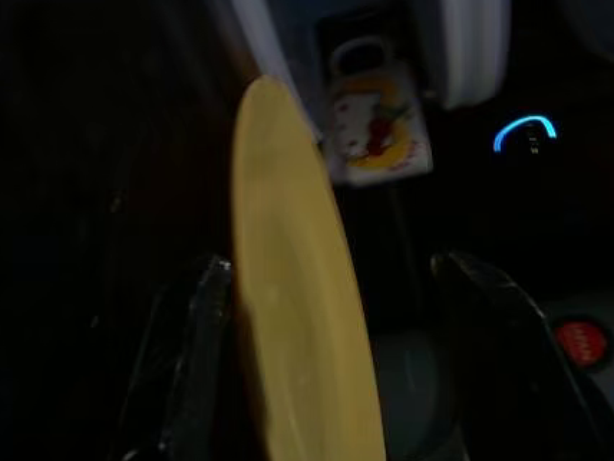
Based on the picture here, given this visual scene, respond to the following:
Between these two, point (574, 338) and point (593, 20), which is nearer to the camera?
point (593, 20)

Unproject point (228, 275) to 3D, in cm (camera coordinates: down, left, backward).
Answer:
(0.8, 1.4, -10.5)

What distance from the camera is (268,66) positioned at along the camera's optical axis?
0.878 feet

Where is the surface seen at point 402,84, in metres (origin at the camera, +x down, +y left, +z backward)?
(-0.103, -0.067, -0.409)

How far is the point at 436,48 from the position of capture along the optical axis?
278 mm

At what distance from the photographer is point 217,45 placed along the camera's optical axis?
0.256 m

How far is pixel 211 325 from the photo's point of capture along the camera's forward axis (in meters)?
0.086

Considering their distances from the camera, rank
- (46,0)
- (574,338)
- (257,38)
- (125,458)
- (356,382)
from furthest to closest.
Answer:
(574,338)
(356,382)
(257,38)
(46,0)
(125,458)

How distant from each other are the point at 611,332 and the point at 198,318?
0.426 m

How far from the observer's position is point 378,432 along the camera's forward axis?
1.051ft

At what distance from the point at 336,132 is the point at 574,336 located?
23.2 cm

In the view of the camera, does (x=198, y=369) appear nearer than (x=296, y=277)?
Yes

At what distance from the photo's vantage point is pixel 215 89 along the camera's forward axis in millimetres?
248

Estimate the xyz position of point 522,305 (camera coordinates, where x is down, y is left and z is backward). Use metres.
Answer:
(0.011, -0.031, -0.085)

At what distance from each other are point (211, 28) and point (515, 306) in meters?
0.206

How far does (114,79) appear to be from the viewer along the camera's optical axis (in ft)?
0.511

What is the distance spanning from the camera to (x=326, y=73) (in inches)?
17.29

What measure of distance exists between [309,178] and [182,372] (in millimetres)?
219

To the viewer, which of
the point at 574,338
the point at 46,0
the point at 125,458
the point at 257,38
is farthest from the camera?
the point at 574,338

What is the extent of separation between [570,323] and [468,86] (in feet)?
0.803

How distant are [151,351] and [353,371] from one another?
25.0 centimetres

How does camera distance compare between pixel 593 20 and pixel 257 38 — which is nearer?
pixel 257 38

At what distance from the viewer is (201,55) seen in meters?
0.237
